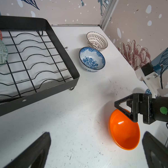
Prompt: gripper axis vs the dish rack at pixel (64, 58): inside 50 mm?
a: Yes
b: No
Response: b

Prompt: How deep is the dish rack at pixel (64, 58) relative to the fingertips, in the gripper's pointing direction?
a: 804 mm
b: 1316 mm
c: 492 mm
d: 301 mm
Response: d

